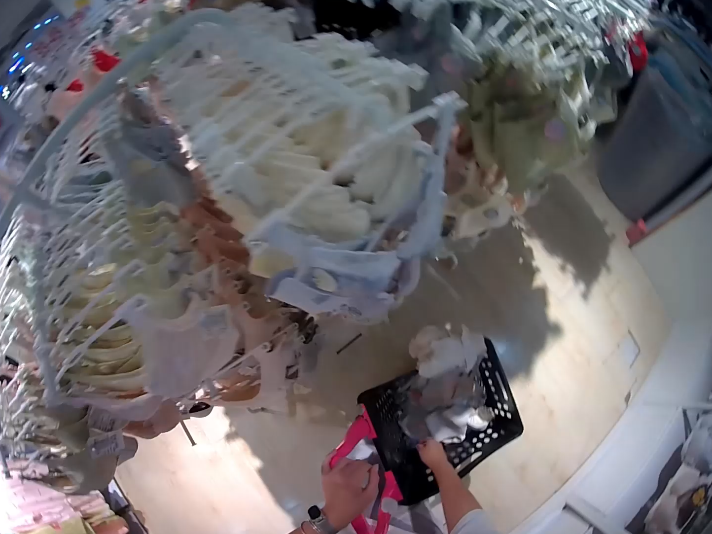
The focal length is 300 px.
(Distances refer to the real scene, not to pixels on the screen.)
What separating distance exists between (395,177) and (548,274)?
1.320 m

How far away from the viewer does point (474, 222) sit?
2.460ft

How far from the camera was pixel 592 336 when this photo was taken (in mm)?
1179

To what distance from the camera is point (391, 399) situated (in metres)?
1.130

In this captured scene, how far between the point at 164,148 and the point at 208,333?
41.5 cm

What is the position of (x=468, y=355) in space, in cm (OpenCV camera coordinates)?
(33.9, 25.8, 83.5)

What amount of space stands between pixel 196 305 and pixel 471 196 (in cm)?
66.9

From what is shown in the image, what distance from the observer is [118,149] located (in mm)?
414

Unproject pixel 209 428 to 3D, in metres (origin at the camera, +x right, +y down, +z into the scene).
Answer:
(-0.762, 0.841, 1.290)

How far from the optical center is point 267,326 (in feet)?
2.347

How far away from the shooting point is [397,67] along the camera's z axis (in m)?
0.299

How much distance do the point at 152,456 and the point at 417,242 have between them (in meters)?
1.825

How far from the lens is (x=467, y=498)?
43.5 cm

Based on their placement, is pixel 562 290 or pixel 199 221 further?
pixel 562 290

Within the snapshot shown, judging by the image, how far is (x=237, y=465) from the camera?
1.209 m

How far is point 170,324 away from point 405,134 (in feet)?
1.212

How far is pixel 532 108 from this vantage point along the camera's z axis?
34.6 cm

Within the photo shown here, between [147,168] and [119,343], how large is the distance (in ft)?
1.102

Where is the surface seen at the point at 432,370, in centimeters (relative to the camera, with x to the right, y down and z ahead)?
(22.1, 29.4, 81.6)
